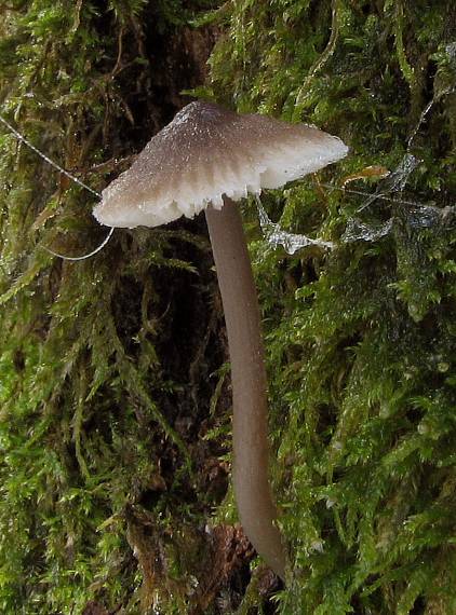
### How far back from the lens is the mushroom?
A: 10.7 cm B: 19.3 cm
A: 10.7 cm

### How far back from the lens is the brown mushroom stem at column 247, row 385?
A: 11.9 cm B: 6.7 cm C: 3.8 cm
A: 11.9 cm

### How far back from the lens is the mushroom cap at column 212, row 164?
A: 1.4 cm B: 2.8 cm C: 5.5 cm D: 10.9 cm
D: 10.9 cm

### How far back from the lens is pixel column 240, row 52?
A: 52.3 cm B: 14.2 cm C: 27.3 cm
B: 14.2 cm

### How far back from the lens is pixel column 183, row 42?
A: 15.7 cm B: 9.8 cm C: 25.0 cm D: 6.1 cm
A: 15.7 cm

